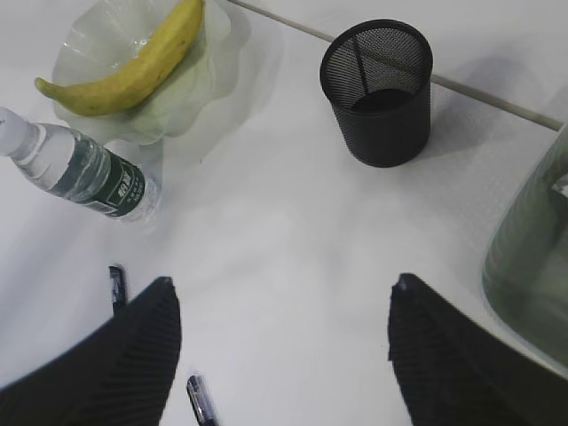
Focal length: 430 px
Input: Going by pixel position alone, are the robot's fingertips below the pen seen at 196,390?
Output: No
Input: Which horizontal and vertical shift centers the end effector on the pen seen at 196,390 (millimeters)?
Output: Left: 73 millimetres, then down: 243 millimetres
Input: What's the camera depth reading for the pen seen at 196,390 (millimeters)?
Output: 387 millimetres
